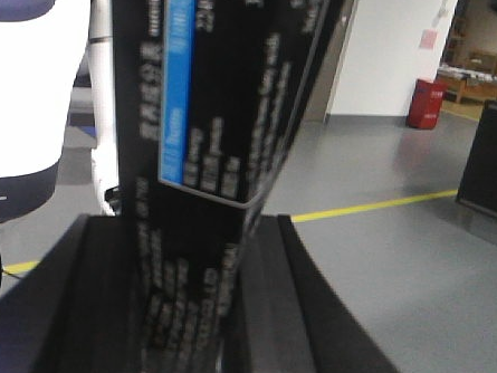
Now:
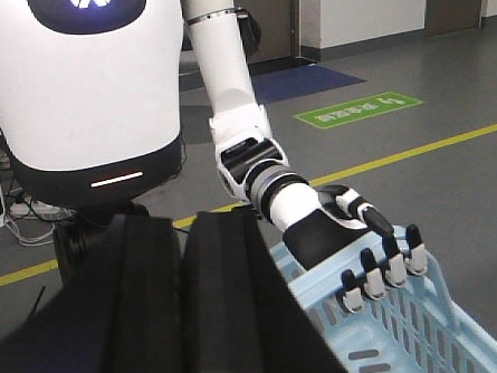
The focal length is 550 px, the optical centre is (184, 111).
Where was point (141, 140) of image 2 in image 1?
[14, 157]
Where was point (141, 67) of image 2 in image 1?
[33, 73]
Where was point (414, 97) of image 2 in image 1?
hidden
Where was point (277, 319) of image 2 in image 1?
on the gripper
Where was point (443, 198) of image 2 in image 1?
hidden
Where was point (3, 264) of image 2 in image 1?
out of view
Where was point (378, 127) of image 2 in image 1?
hidden
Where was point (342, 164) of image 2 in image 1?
hidden
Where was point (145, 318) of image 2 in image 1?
on the gripper
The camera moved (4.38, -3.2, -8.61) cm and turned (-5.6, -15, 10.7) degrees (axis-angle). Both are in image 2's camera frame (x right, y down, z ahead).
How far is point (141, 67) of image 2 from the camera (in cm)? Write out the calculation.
Match in image 1: (33, 73)
Lens distortion: small
With the camera's turn undone = (33, 73) rotated by (5.6, 15, -10.7) degrees = (170, 36)
Parallax in y = 36 - 67 = -31 px
Pixels from centre = 36 - 111 = -75 px
Depth = (focal length * move down - pixels from centre * move ahead) / parallax = (550 * (-3.2) - (-75) * (-8.61)) / (-31) = (-1760 - 645.75) / (-31) = -2405.75 / (-31) = 77.6 cm
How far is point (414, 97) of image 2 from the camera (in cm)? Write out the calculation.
Match in image 1: hidden, so can't triangulate
Estimated depth ≈ 353.0 cm
